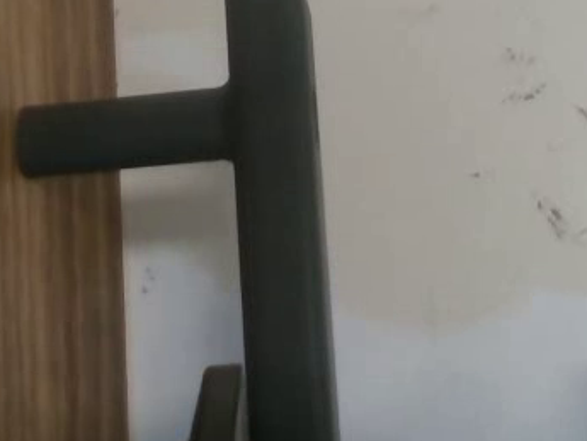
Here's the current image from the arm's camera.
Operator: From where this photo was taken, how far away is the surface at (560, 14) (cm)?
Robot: I'd estimate 24.1 cm.
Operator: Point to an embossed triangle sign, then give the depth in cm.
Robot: I can't answer that: there isn't an embossed triangle sign in the photo.
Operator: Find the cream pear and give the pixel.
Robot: I can't answer that: there isn't a cream pear in the photo.
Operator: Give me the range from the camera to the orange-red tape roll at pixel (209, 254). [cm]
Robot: I don't see an orange-red tape roll.
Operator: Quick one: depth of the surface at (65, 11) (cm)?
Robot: It's 22.6 cm away.
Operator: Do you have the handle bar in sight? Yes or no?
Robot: yes
